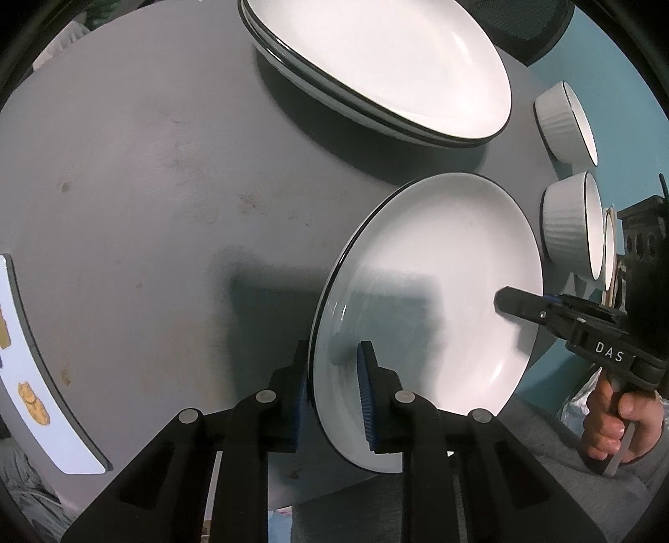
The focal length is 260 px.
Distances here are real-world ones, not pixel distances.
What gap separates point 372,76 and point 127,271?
0.157 meters

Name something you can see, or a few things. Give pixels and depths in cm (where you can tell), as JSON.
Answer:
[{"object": "grey table", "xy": [146, 188], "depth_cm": 8.5}, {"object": "flat white card", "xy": [37, 376]}]

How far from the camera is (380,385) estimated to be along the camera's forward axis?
0.277ft

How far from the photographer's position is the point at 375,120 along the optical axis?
0.303ft

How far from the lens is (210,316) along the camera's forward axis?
102 mm

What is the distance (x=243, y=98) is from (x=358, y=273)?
0.102m

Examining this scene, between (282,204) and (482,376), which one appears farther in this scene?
(482,376)

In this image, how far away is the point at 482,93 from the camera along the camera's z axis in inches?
4.45

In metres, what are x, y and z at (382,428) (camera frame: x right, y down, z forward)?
(0.014, 0.043, 0.066)

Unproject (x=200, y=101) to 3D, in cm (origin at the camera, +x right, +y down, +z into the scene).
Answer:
(-6.3, -8.5, 8.7)

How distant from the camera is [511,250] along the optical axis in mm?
139

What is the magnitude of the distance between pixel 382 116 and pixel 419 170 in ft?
0.157

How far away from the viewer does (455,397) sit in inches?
5.60

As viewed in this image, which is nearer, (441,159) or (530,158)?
(441,159)

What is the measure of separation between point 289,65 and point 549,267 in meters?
0.284

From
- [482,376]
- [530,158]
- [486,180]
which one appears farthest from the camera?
[530,158]

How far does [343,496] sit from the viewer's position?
0.136m

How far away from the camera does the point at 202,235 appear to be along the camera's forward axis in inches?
3.82
